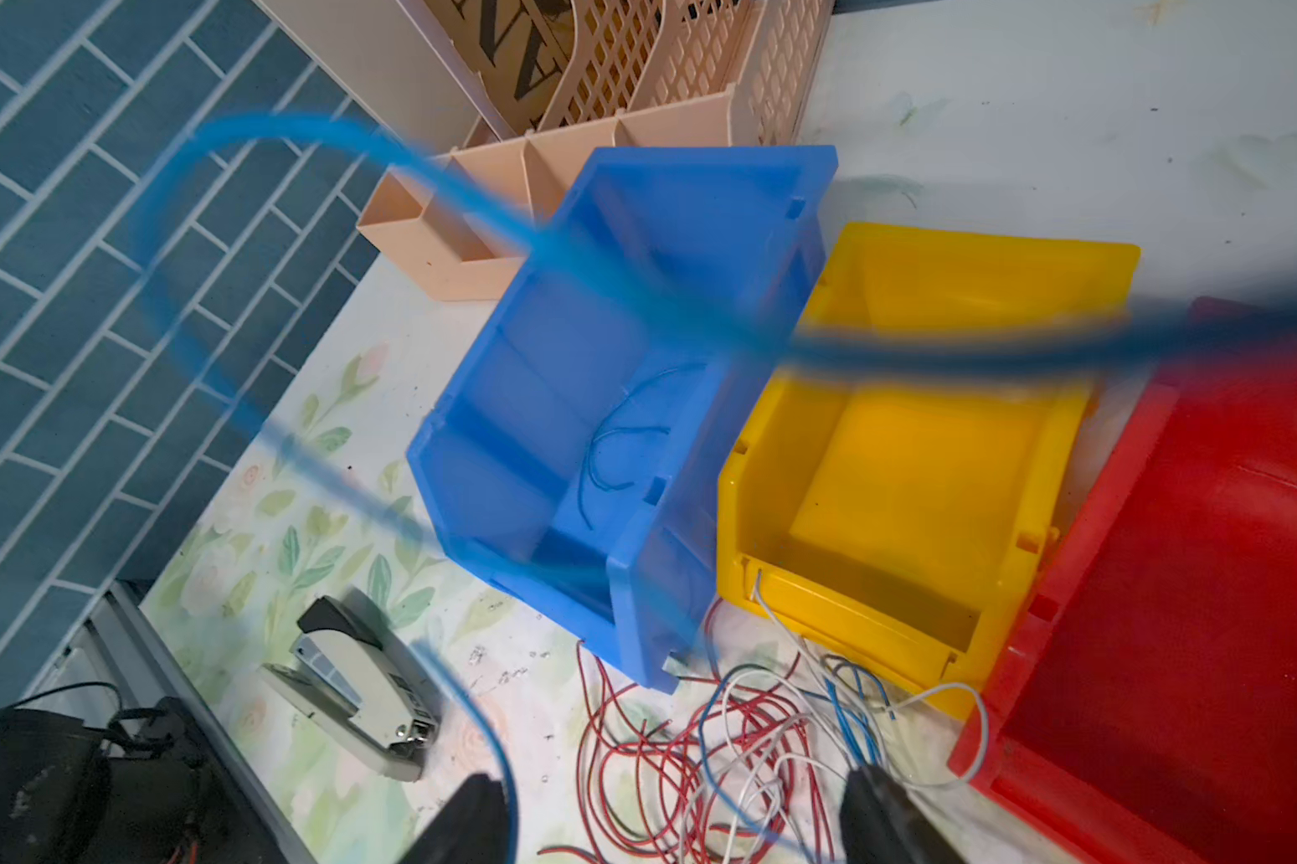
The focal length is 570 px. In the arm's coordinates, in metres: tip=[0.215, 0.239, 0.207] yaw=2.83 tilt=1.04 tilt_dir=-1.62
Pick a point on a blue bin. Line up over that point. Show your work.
Blue bin: at (630, 366)
Going straight down, the gripper lands at: (838, 810)
Error right in the image ≈ -0.102 m
Error up in the image ≈ 0.253 m
Image right, in the arm's axes = (cos(yaw), sin(yaw)) = (cos(2.83), sin(2.83)) = (-0.952, 0.307)
Image up, in the arm's axes = (-sin(yaw), cos(yaw)) = (-0.307, -0.952)
Move = error right × image right + error up × image up = -0.102 × (-0.952, 0.307) + 0.253 × (-0.307, -0.952) = (0.019, -0.272) m
New position = tip + move = (0.215, 0.239) + (0.019, -0.272) = (0.234, -0.033) m
Length of the move = √(0.019² + (-0.272)²) = 0.273 m
Lined up before moving (within 0.02 m)? 0.273 ≥ 0.02, so no
